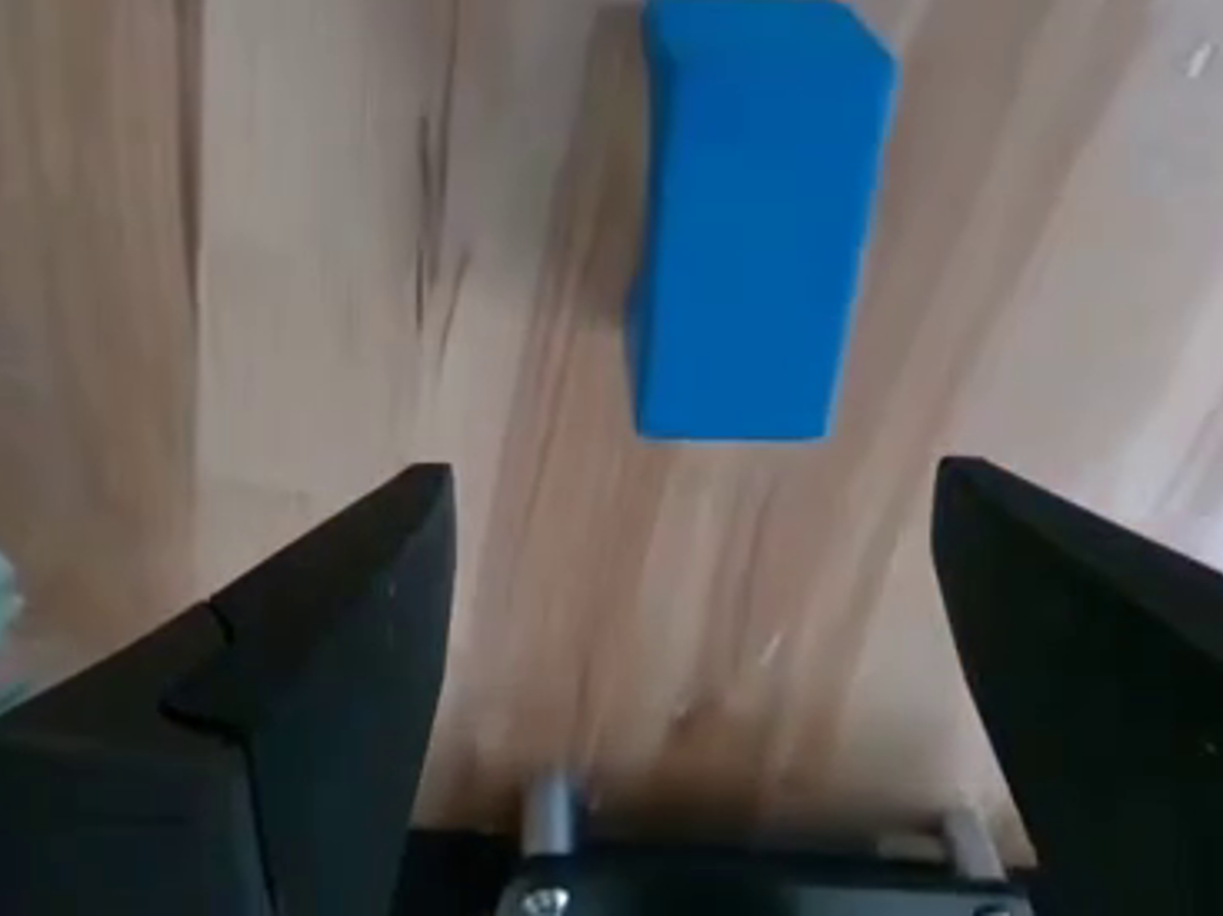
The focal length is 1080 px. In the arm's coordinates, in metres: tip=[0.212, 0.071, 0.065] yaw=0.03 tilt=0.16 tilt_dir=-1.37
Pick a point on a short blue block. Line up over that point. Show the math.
Short blue block: at (758, 211)
Where the gripper would land: (671, 279)
Gap right in the picture: about 0.011 m
Gap up in the picture: about 0.010 m
Picture right, in the arm's axes = (cos(yaw), sin(yaw)) = (cos(0.03), sin(0.03)) = (1.000, 0.030)
Picture up, in the arm's axes = (-sin(yaw), cos(yaw)) = (-0.030, 1.000)
Move = gap right * picture right + gap up * picture up = 0.011 * (1.000, 0.030) + 0.010 * (-0.030, 1.000) = (0.011, 0.010) m
Target = tip + move = (0.212, 0.071) + (0.011, 0.010) = (0.223, 0.081) m
Distance to move = sqrt(0.011^2 + 0.010^2) = 0.015 m
Lined up already (within 0.02 m)? 0.015 < 0.02, so yes
